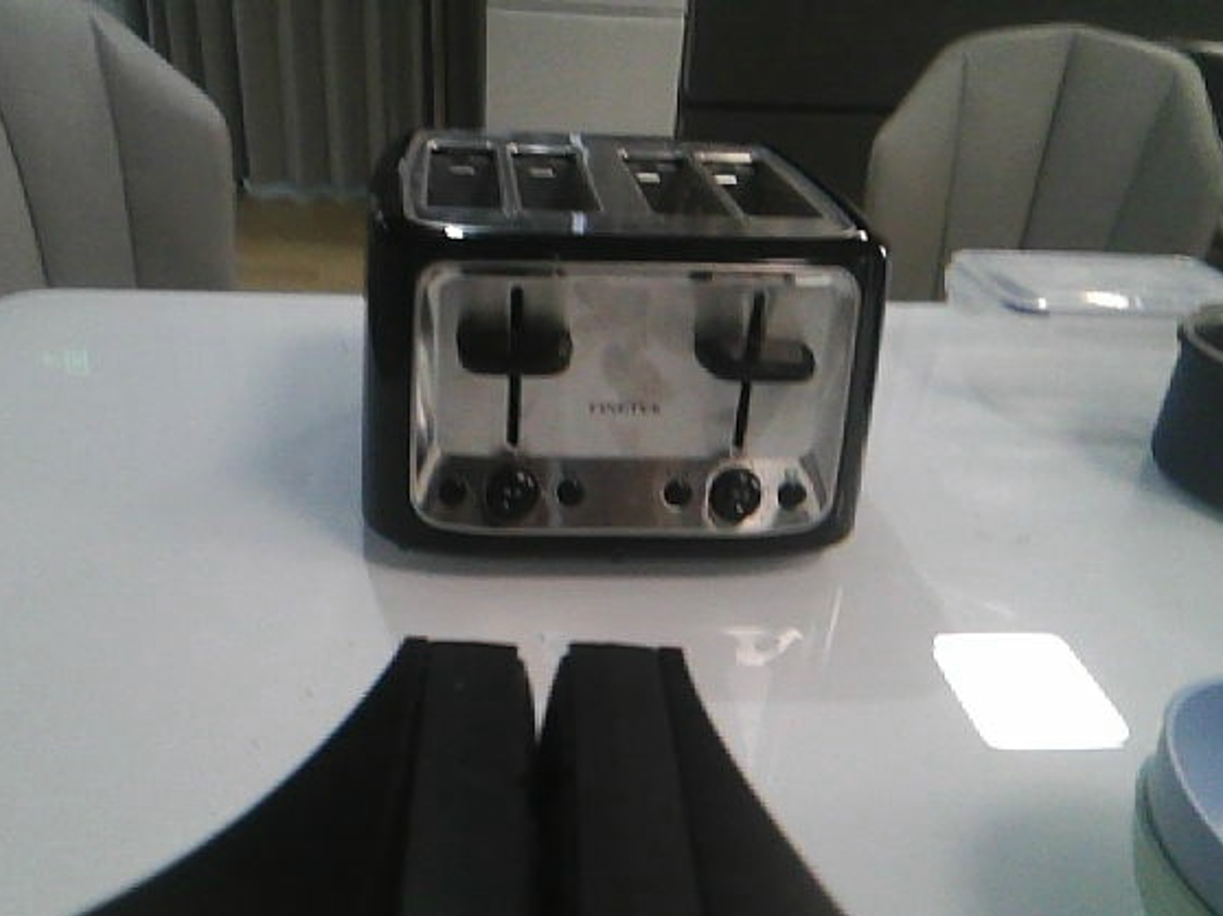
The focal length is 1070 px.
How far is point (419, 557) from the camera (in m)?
0.566
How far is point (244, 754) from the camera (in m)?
0.432
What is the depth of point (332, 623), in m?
0.513
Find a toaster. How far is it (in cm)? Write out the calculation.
Position in the image: (621, 327)
Opposite edges: (367, 336), (875, 352)
Span in the image = √((875 − 367)² + (352 − 336)²) = 508 px
Real span ≈ 24.3 cm
Distance from the camera = focal length × real span ÷ span in the image = 1070 × 24.3 ÷ 508 = 51.2 cm
